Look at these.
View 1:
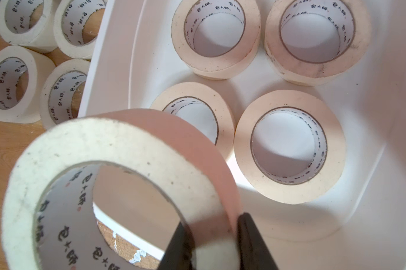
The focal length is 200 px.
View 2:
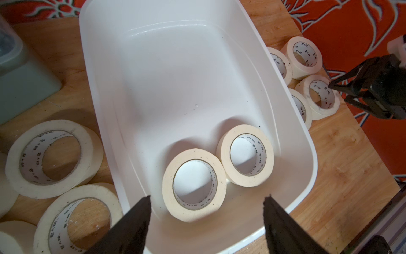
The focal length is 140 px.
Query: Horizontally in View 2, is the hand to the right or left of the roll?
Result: Right.
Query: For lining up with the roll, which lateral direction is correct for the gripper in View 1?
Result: Left.
